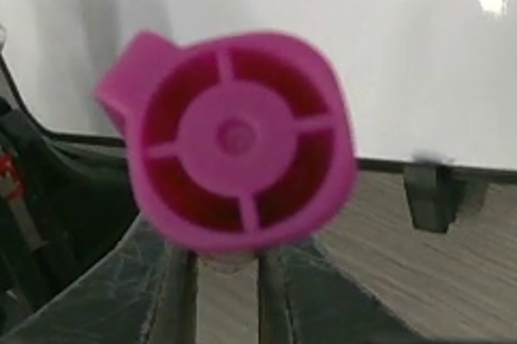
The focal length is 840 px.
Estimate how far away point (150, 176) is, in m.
0.069
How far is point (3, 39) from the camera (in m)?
0.312
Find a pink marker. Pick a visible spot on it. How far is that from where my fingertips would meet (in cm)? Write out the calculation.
Where the fingertips would meet: at (228, 205), depth ≈ 14.9 cm
Pink marker: at (233, 124), depth ≈ 6.9 cm
Ahead = object depth - fingertip depth = 6.9 - 14.9 = -8.0 cm
Right of the fingertips ≈ 0.2 cm
Down from the fingertips ≈ -1.6 cm
Straight-line distance = sqrt(ahead^2 + right^2 + down^2) = sqrt((-8.0)^2 + 0.2^2 + (-1.6)^2) = 8.2 cm
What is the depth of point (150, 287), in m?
0.094
